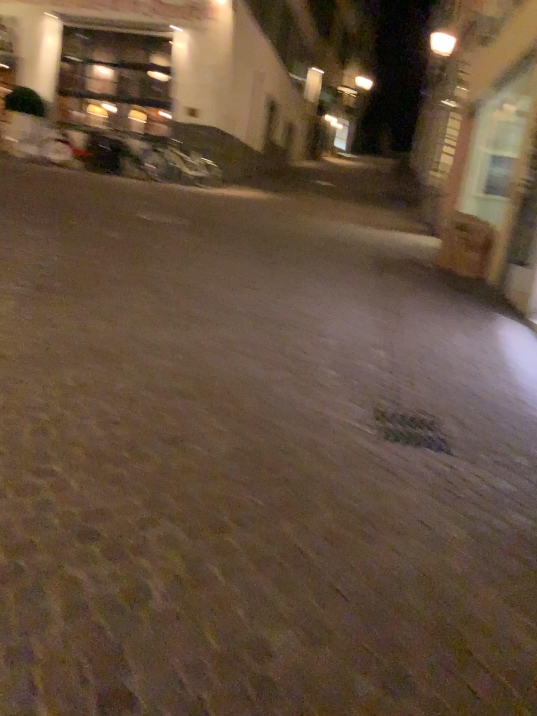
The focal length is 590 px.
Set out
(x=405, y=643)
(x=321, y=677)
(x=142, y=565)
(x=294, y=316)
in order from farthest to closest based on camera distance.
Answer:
(x=294, y=316) > (x=142, y=565) > (x=405, y=643) > (x=321, y=677)

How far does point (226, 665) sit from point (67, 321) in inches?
112

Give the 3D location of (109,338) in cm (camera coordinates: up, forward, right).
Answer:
(7, 376, -100)

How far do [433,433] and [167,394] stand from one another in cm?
146

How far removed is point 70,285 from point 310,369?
2.10 m

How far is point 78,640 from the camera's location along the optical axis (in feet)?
5.01

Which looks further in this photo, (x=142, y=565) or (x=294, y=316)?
(x=294, y=316)

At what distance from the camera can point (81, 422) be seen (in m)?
2.69

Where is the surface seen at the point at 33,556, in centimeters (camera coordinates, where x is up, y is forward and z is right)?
(-63, 181, -71)

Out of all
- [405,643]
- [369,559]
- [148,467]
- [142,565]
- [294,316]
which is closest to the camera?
[405,643]

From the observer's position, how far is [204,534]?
2041 millimetres

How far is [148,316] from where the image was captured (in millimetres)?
4320

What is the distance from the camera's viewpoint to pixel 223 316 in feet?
15.2

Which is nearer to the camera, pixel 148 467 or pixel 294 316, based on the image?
pixel 148 467

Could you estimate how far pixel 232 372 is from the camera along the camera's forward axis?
11.9ft

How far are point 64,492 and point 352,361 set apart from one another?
247 cm

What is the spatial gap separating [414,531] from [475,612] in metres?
0.42

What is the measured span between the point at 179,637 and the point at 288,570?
448mm

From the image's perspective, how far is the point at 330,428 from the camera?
10.2 feet

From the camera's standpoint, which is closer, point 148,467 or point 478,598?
point 478,598

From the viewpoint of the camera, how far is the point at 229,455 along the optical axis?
8.61 feet

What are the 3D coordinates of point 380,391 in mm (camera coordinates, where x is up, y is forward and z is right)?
(-260, 3734, 710)

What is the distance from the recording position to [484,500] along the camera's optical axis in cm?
257
